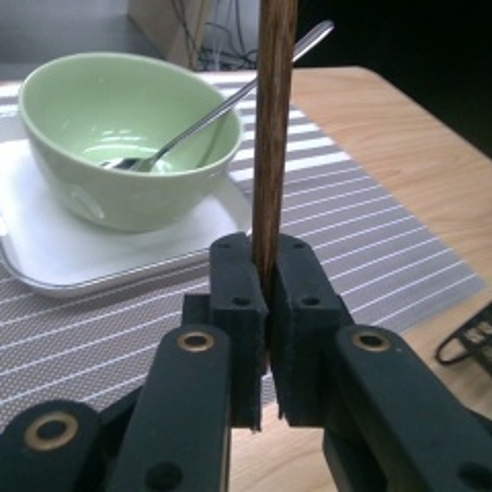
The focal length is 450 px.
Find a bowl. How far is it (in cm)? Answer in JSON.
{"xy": [107, 103], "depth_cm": 28.5}
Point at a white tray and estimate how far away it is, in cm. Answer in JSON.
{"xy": [70, 257], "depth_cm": 24.6}
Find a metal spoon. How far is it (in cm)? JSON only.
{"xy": [314, 35], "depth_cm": 26.5}
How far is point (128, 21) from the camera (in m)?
1.844
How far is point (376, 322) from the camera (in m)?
0.270
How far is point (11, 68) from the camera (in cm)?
141.5
